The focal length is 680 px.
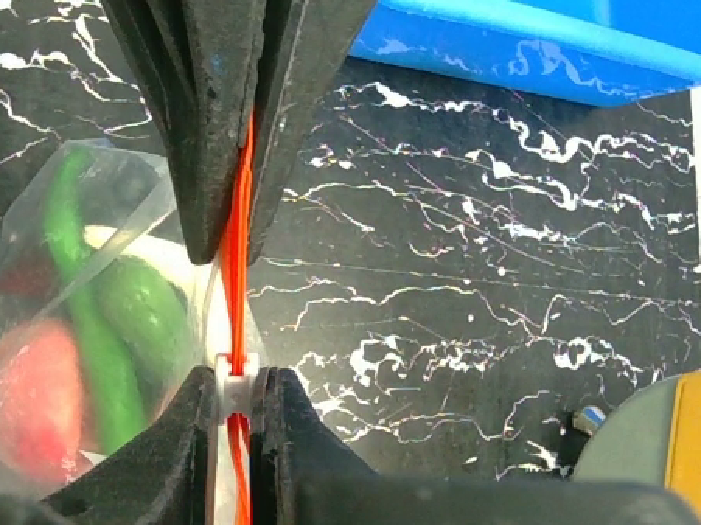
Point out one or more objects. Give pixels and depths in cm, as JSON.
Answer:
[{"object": "pink-red round fruit", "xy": [33, 396], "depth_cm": 32.8}, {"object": "zipper", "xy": [241, 204], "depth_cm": 13.0}, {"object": "long green pepper", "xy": [104, 330], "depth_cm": 34.2}]

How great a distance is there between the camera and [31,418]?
327 mm

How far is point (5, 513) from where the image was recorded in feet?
0.109

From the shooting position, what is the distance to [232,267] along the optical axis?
136 mm

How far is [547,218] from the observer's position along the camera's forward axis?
55.9 cm

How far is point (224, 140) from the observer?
0.408 feet

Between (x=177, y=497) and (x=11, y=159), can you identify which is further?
(x=11, y=159)

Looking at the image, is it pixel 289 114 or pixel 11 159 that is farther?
pixel 11 159

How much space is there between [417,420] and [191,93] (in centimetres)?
37.4

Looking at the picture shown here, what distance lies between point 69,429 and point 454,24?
0.310 metres

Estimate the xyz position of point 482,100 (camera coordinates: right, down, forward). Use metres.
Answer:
(0.099, -0.124, 0.537)

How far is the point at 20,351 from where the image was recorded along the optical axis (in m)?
0.331

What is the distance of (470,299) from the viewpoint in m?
0.503

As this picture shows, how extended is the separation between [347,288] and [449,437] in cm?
13.1

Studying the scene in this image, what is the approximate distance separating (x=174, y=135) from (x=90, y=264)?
235 mm

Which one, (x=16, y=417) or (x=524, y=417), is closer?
(x=16, y=417)

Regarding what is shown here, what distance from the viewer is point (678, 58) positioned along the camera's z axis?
1.498 ft

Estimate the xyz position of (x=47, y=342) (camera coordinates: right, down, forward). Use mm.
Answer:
(-158, 41, 334)
